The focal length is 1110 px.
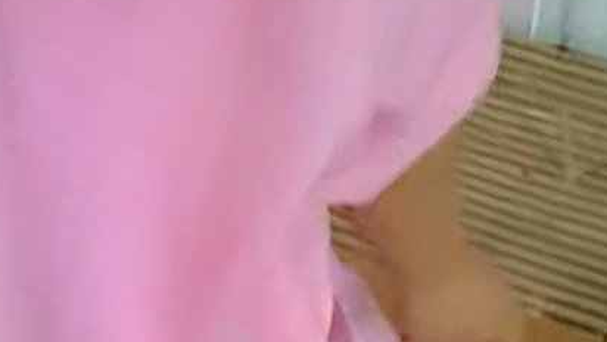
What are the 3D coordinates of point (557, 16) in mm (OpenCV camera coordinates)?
(289, -175, 1242)

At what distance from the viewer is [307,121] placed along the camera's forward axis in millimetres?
218

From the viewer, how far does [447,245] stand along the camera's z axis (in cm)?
68.3

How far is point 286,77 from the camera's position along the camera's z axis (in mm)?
210

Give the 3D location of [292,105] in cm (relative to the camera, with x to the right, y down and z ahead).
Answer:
(-0.2, -1.3, 21.4)

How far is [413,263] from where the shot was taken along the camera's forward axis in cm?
66.2

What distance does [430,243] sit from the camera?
676 mm

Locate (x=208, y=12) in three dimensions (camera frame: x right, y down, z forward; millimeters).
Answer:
(-17, -29, 199)

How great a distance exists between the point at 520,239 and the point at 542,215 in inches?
1.26

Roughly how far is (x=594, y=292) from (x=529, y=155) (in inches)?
5.70

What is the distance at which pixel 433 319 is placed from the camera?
0.660m

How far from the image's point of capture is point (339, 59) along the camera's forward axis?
0.686 ft

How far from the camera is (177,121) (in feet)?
0.689

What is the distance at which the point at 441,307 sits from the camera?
66.0cm
